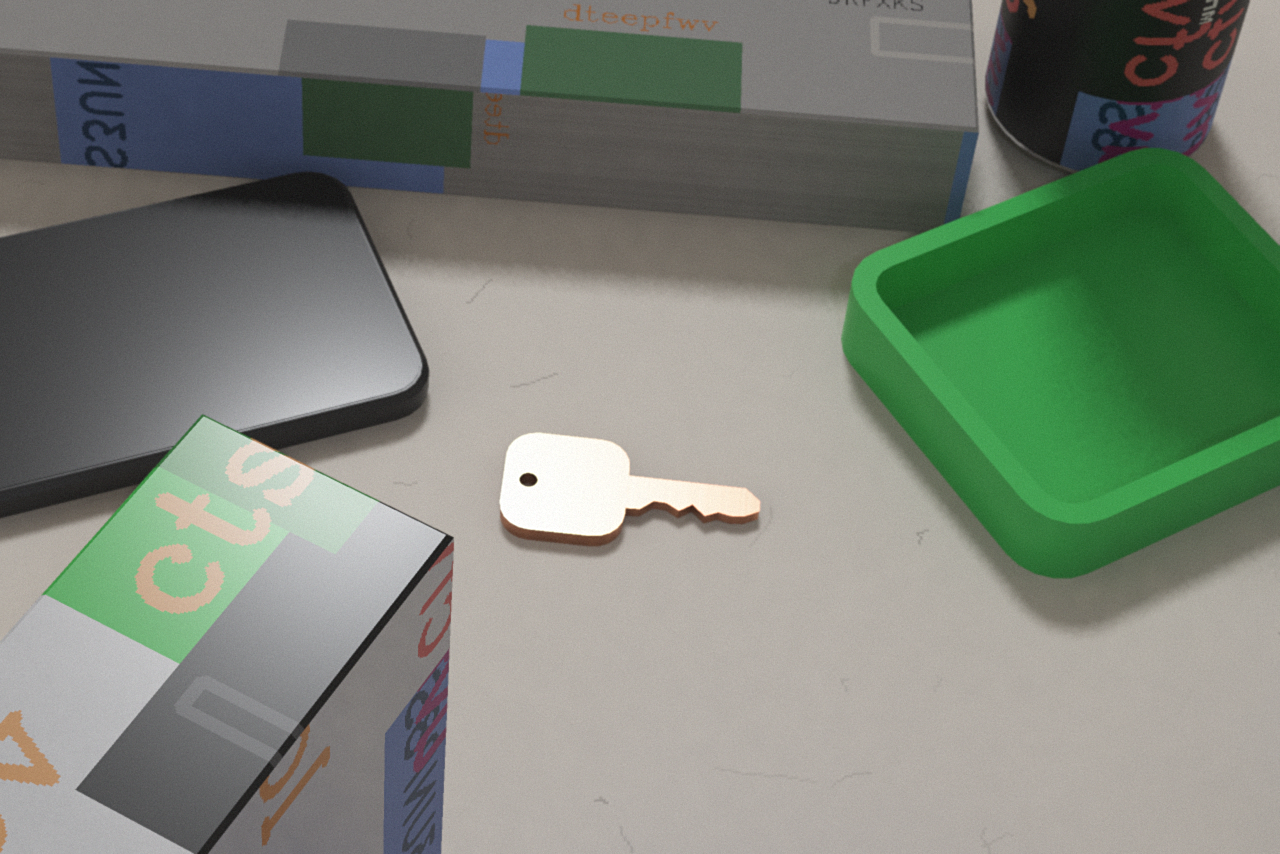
i need the depth for the tray at x=1084, y=358
The depth is 62.0 cm.

Give the depth of the surface at x=1071, y=375 relative to the camera.
I'd estimate 61.6 cm.

40 cm: is the surface at x=923, y=354 farther than that from the camera?
yes

depth of the key at x=598, y=492
Looks like 58.5 cm.

Tell me the distance from the viewpoint to the surface at x=109, y=77.
61.8 cm or so.

Could you tell me how far apart the key at x=598, y=492 and the tray at x=1084, y=358 really are?
I get 11.2 cm.

How much distance lies between the surface at x=1202, y=381 and the surface at x=488, y=571, point to point?
approx 16.0 cm

